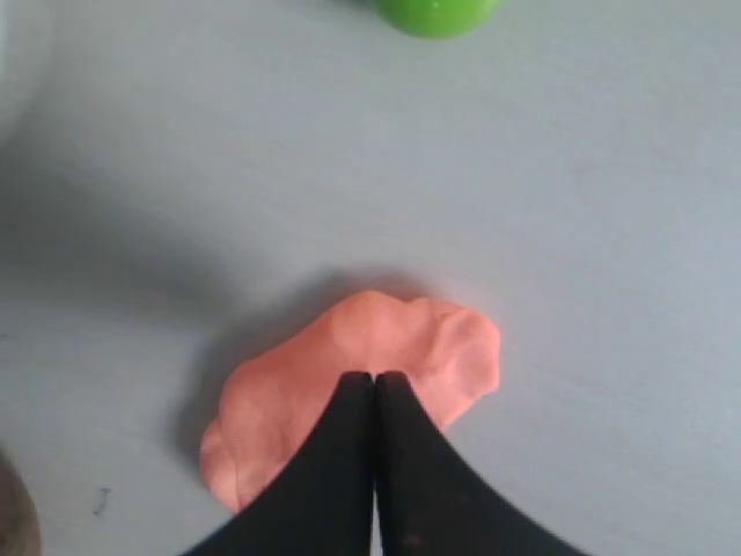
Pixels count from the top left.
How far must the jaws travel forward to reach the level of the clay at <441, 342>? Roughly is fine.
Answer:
2 centimeters
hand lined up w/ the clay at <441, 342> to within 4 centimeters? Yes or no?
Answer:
Yes
